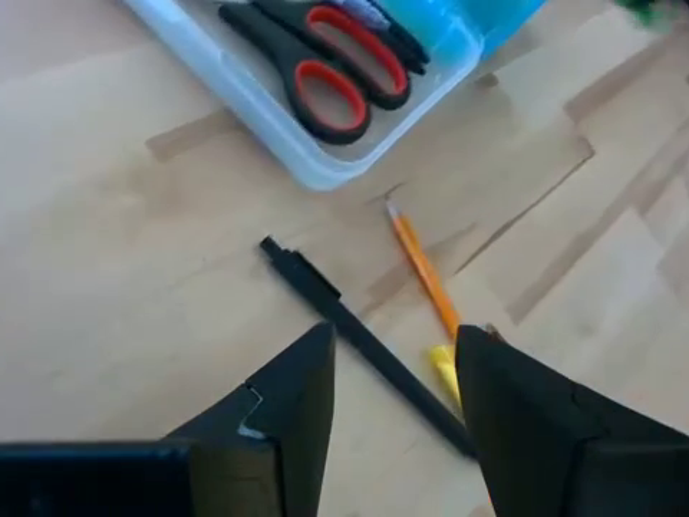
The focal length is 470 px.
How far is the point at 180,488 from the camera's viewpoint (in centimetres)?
3.6

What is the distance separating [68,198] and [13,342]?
0.187 feet

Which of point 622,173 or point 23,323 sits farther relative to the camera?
point 622,173

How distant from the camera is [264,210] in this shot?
216 mm

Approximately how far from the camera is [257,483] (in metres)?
0.05

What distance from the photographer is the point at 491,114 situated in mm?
303

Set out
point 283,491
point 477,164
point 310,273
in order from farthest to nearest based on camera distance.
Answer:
1. point 477,164
2. point 310,273
3. point 283,491

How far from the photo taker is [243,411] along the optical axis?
6.5 cm

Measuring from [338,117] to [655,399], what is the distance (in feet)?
0.85

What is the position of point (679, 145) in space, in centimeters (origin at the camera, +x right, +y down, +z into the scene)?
(28.7, -9.7, 38.9)

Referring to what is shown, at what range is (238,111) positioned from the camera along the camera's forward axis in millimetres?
212

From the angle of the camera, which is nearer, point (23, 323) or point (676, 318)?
point (23, 323)

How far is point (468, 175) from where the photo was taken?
27.7 centimetres

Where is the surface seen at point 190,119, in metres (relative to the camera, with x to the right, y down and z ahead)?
(-0.071, -0.063, 0.214)

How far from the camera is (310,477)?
77 millimetres

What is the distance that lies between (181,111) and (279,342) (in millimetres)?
114

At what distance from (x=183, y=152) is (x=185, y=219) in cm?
3.2

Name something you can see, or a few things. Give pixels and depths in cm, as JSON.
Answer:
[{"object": "dark pen", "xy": [358, 345], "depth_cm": 21.2}, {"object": "orange pencil", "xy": [421, 270], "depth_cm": 23.8}]
